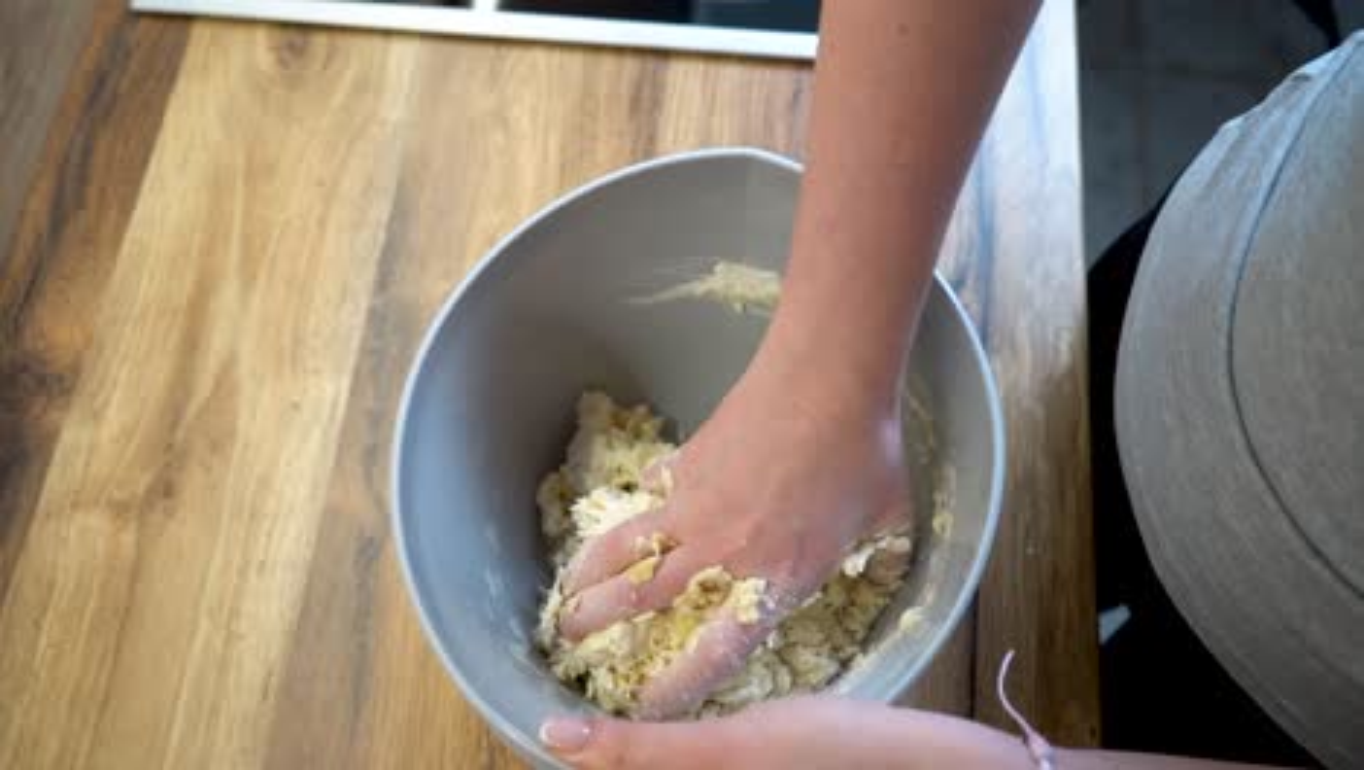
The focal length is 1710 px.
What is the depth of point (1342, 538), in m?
0.538
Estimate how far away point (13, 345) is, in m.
0.774
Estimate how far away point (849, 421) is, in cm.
60.5
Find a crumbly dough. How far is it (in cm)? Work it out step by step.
Position in the image: (709, 590)
Opposite edges: (537, 500), (846, 666)
Size in pixels = √((846 - 537)² + (666 - 500)²) = 351 px
True size ≈ 13.6 cm
Distance from the camera = focal length × true size / size in pixels = 1710 × 13.6 / 351 = 66.3 cm
